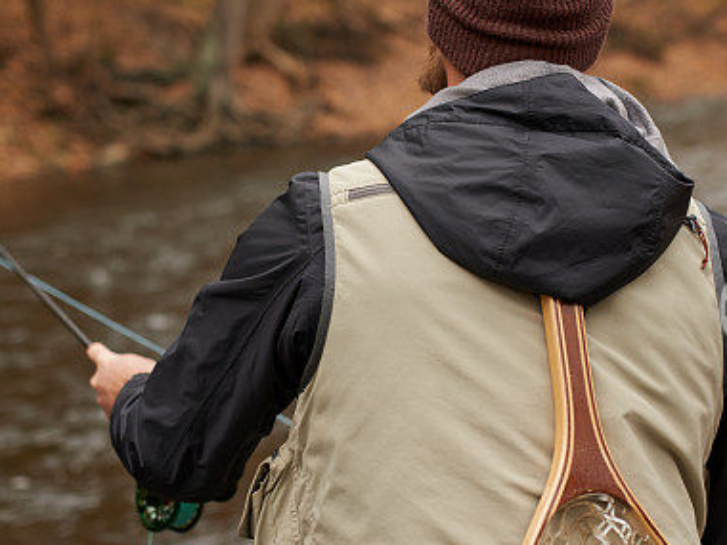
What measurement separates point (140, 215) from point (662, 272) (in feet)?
37.3

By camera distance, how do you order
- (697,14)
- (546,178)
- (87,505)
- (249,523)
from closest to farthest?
(546,178)
(249,523)
(87,505)
(697,14)

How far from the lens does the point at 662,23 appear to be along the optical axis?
31415mm

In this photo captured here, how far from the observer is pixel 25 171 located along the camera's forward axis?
1601 centimetres

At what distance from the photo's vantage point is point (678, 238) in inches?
66.9

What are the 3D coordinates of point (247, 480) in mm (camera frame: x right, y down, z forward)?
(-590, 1066, 5845)

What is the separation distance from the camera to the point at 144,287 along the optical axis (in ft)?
30.8

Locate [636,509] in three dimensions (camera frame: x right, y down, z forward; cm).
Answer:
(38, 33, 158)

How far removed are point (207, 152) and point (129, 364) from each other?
15.7 m

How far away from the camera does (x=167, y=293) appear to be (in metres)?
9.16

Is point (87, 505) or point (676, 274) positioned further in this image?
point (87, 505)

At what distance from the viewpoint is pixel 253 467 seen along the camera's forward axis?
19.2 feet

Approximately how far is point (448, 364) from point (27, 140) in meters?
16.1

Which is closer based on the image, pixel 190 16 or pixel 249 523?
pixel 249 523

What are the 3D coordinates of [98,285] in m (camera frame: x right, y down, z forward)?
(-2.17, 0.11, 9.45)

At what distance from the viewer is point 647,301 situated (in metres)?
1.64

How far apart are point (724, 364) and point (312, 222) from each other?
26.3 inches

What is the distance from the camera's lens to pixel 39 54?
19353 millimetres

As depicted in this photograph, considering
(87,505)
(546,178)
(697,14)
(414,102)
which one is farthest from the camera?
(697,14)

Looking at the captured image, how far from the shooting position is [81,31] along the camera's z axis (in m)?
20.8

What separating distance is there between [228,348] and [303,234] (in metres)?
0.22

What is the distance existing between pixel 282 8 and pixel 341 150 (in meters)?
6.90
